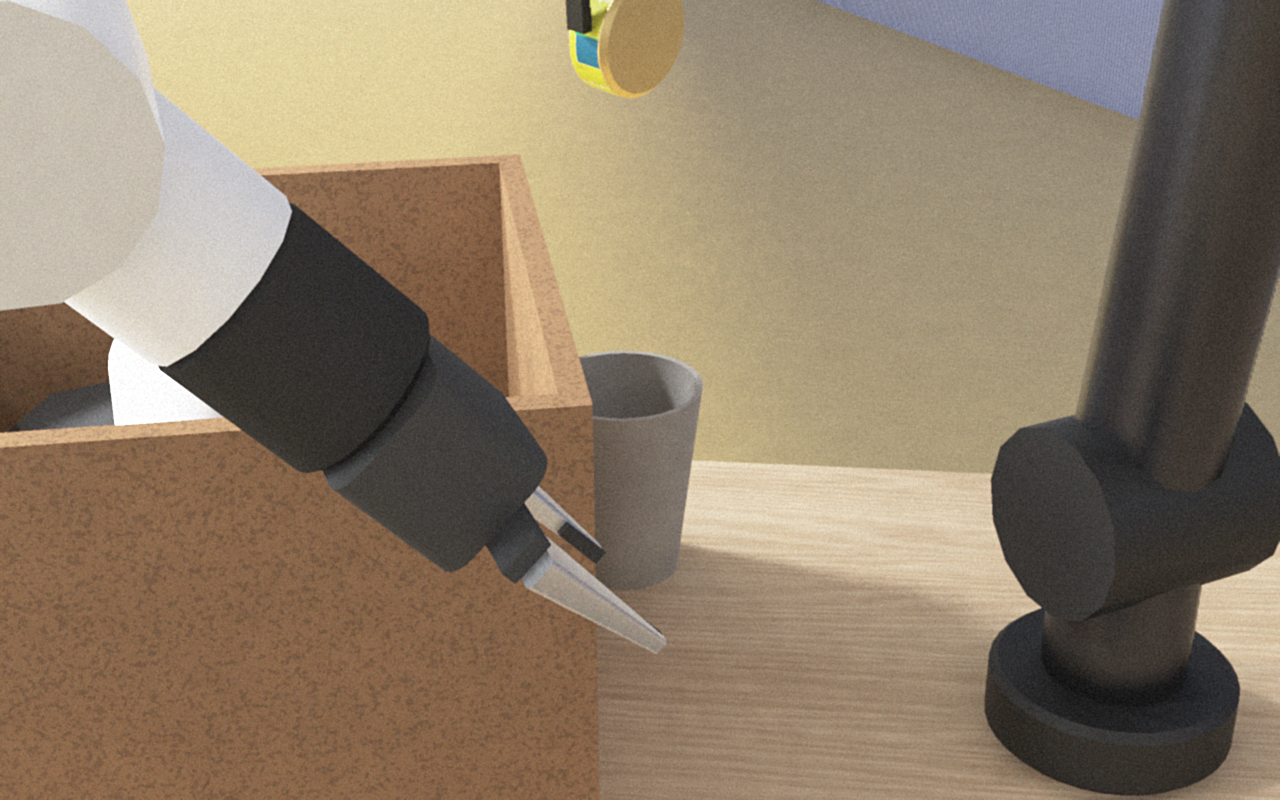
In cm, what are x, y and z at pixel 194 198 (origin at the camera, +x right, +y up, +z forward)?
(-11.2, 5.1, 44.6)

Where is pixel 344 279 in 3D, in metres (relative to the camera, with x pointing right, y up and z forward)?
(-0.079, 0.032, 0.474)

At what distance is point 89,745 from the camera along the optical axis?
707mm

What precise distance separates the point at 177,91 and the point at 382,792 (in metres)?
3.638

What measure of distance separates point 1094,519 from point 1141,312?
9.2cm

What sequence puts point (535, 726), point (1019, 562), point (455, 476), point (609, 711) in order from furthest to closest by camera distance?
point (609, 711) > point (1019, 562) > point (535, 726) > point (455, 476)

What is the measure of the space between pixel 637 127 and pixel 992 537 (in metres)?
2.948

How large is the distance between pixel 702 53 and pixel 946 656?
11.935 ft

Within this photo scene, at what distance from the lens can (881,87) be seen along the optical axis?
13.585 ft

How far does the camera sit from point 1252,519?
2.544 feet

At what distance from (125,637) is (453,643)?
127mm

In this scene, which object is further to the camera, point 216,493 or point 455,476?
point 216,493

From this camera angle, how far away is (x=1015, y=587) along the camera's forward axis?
3.170 ft

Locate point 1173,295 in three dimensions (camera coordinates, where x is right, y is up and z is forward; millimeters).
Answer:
(213, 42, 711)

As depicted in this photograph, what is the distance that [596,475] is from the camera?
36.46 inches

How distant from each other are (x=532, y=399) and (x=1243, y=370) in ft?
0.971

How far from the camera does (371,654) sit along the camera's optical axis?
2.325ft

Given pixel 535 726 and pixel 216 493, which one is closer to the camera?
pixel 216 493

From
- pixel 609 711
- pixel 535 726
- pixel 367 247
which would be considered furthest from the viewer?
pixel 367 247

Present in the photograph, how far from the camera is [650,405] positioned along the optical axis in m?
0.985

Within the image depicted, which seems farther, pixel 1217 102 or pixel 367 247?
pixel 367 247

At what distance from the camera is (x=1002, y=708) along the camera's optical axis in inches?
32.70

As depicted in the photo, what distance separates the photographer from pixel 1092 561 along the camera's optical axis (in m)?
0.761
